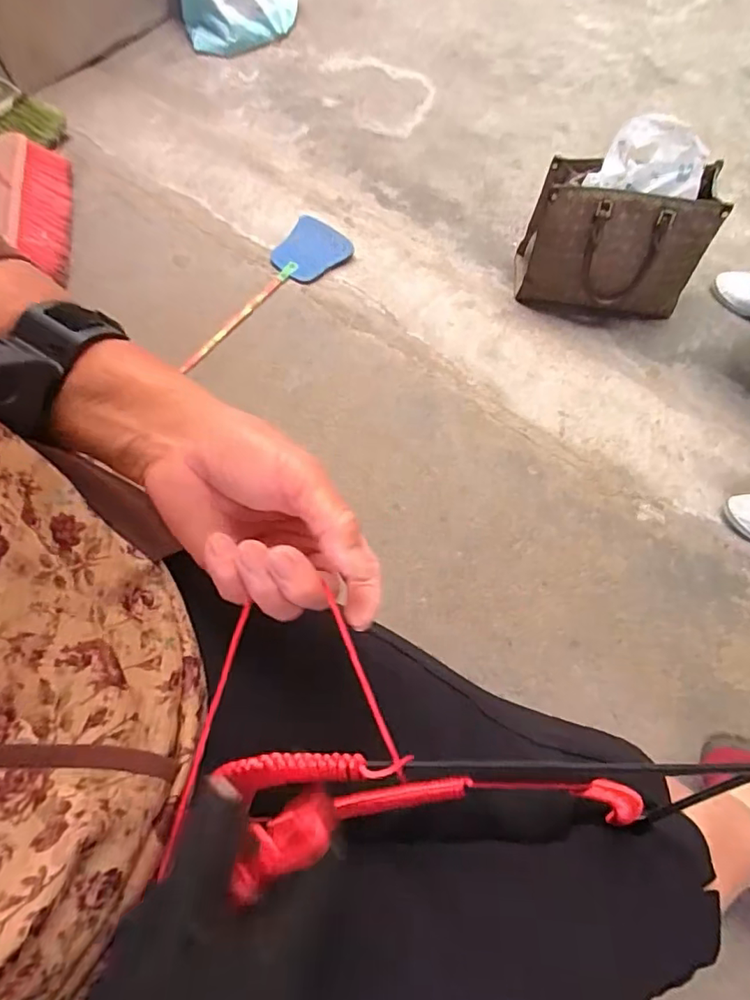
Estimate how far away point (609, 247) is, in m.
0.92
